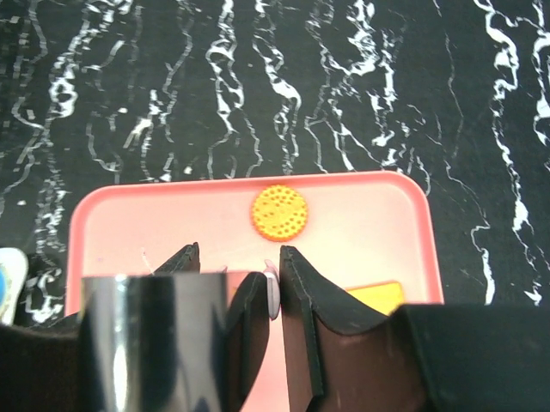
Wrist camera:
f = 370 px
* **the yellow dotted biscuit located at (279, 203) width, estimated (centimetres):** 4.7
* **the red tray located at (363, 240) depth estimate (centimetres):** 32.1
